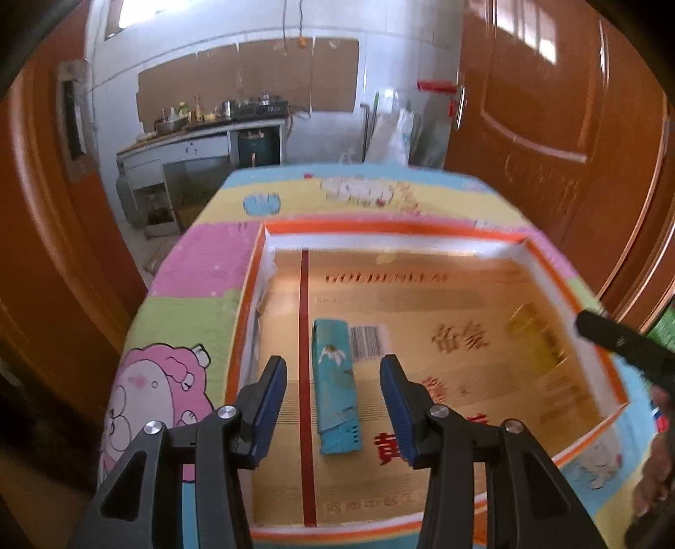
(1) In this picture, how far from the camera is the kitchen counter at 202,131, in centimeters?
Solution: That's 117.3 cm.
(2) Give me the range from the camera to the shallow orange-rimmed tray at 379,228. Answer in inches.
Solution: Around 9.2 in.
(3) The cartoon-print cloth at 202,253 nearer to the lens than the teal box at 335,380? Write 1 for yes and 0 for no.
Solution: 0
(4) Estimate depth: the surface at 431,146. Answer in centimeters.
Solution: Roughly 134.5 cm from the viewpoint.
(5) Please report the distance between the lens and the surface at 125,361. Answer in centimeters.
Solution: It's 14.3 cm away.
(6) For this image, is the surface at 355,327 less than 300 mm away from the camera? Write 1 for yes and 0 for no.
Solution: 1
